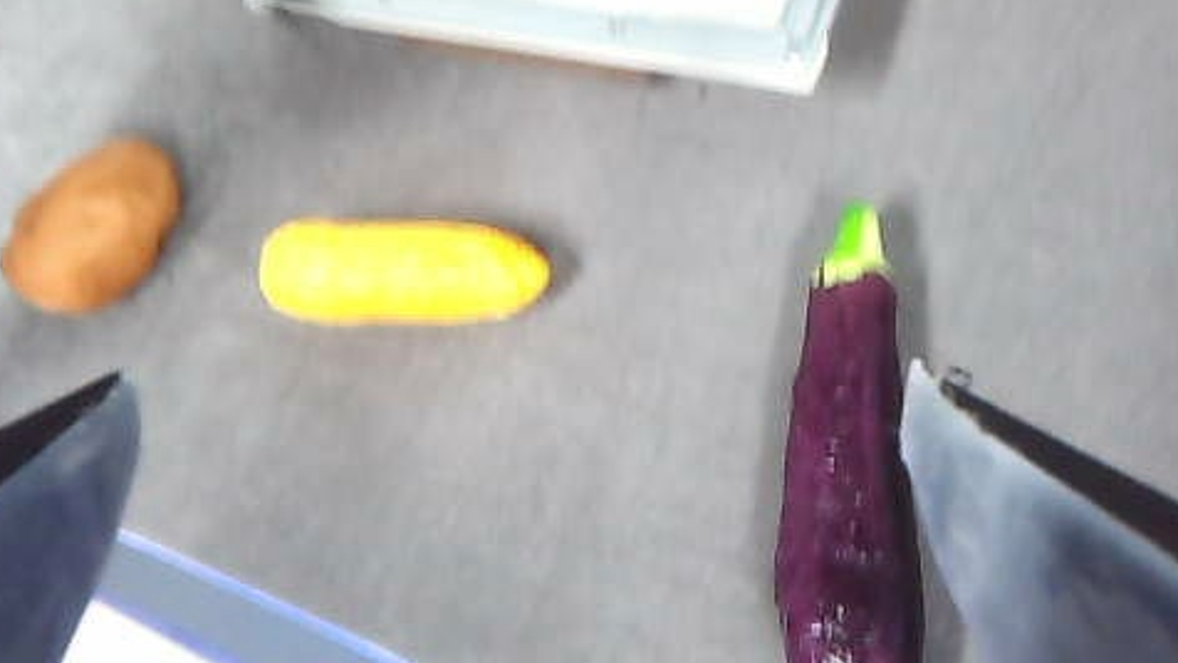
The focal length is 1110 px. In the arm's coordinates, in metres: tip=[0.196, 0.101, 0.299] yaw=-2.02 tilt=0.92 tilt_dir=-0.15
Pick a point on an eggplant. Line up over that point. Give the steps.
Eggplant: pixel (850, 597)
Where the gripper would land: (829, 639)
Error right in the image ~ 0.008 m
Error up in the image ~ 0.012 m
Image right, in the arm's axes = (cos(yaw), sin(yaw)) = (cos(-2.02), sin(-2.02)) = (-0.434, -0.901)
Image up, in the arm's axes = (-sin(yaw), cos(yaw)) = (0.901, -0.434)
Move = error right * image right + error up * image up = 0.008 * (-0.434, -0.901) + 0.012 * (0.901, -0.434) = (0.007, -0.012) m
New position = tip + move = (0.196, 0.101) + (0.007, -0.012) = (0.203, 0.089) m
Length of the move = sqrt(0.007**2 + (-0.012)**2) = 0.014 m
Already lined up (within 0.02 m)? 0.014 < 0.02, so yes
